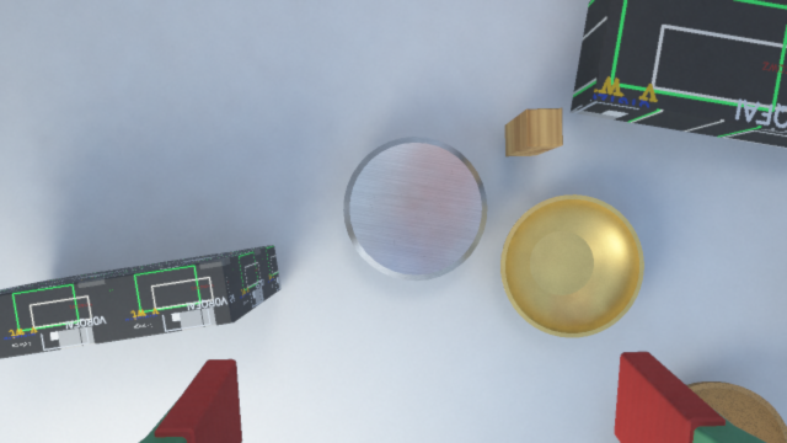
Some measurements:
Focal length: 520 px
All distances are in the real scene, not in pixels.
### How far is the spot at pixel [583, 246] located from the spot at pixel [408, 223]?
roughly 119 millimeters

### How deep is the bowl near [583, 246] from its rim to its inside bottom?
roughly 20 millimeters

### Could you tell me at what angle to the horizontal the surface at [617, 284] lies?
roughly 42°

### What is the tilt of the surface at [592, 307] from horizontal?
roughly 36°

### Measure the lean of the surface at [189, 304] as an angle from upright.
roughly 90°

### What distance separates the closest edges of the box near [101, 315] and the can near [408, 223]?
roughly 51 millimeters

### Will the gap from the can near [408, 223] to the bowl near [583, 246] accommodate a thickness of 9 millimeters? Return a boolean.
true

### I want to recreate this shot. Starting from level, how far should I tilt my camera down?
roughly 89°

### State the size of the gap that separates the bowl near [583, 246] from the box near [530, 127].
roughly 28 millimeters

